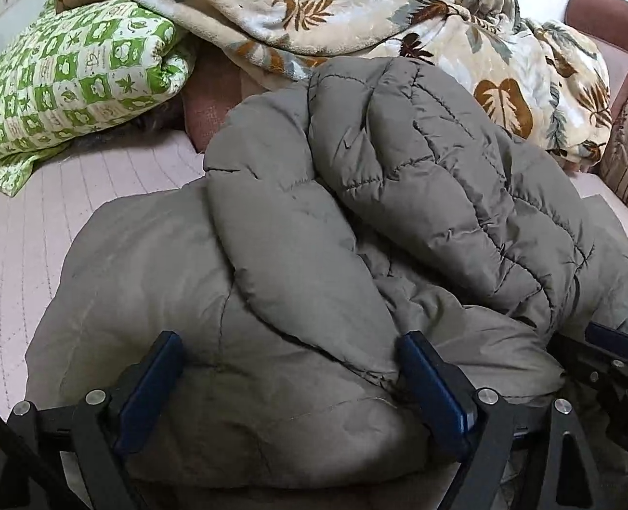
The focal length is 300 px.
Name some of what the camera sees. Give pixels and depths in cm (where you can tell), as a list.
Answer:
- cream leaf-print blanket [391,18]: 29.7 cm
- pink quilted bed [6,268]
- grey puffer jacket [294,278]: 10.1 cm
- green-and-white checked pillow [68,81]: 21.8 cm

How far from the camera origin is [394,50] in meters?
0.31

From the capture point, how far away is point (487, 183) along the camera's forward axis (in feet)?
0.38

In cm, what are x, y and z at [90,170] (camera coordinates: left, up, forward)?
(30.3, 11.6, 30.9)

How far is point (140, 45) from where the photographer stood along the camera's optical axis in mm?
217

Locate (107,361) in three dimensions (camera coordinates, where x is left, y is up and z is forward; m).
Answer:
(0.082, -0.044, 0.093)

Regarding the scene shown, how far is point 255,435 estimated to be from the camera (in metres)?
0.08

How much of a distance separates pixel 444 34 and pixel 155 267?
461mm

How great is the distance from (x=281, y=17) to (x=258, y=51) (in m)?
0.06

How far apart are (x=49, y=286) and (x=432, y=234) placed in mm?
290

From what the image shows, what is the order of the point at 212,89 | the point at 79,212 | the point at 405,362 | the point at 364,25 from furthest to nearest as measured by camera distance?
1. the point at 212,89
2. the point at 364,25
3. the point at 79,212
4. the point at 405,362

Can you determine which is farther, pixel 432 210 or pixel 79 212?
pixel 79 212

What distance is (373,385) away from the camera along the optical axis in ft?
0.29

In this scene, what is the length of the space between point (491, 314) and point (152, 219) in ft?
0.59

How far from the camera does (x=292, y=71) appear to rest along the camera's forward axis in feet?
0.97

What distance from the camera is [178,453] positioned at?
0.246ft

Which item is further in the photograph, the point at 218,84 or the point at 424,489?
the point at 218,84

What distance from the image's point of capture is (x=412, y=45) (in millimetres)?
313
